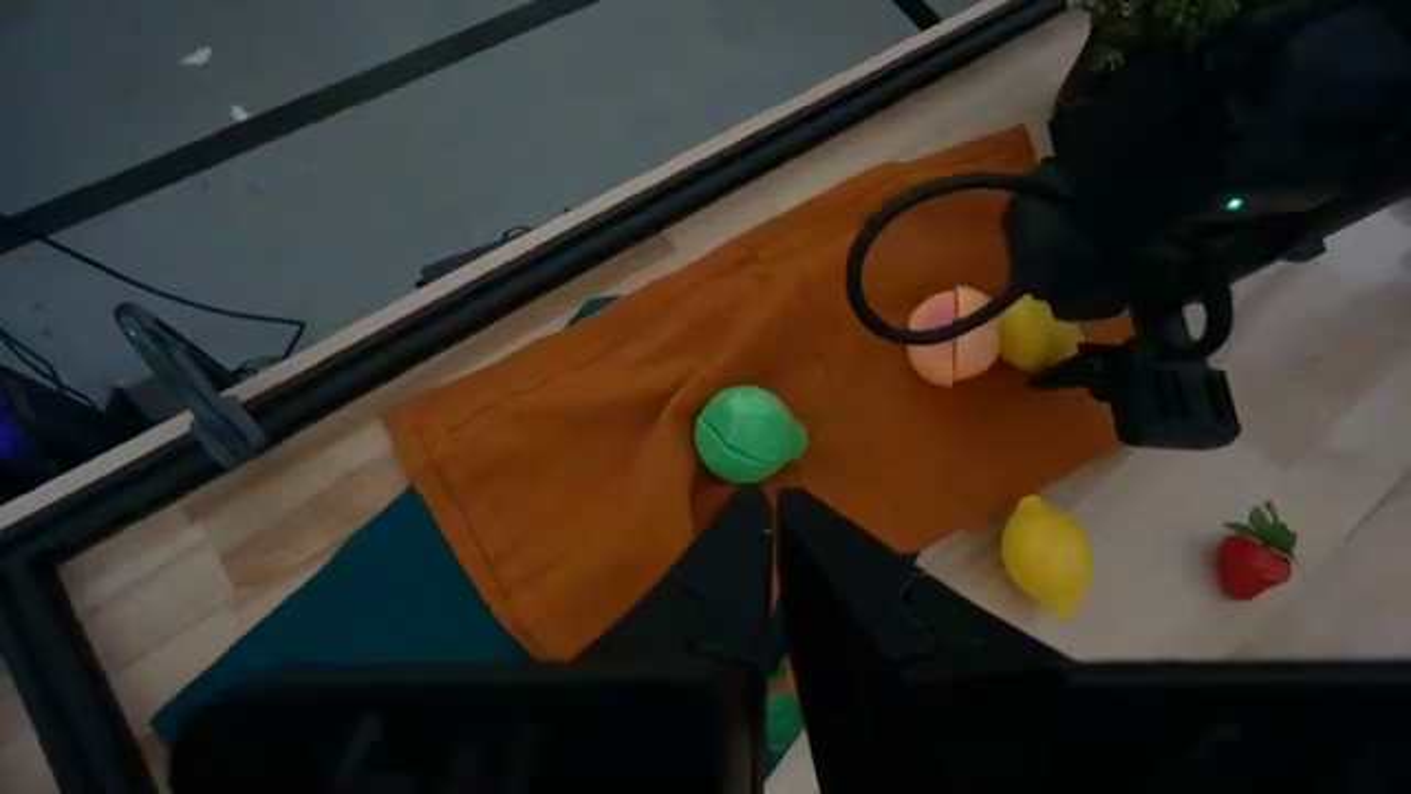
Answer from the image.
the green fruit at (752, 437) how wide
about 2.0 inches
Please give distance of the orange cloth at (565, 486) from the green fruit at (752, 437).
about 4.0 inches
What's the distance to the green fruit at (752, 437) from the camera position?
about 13.9 inches
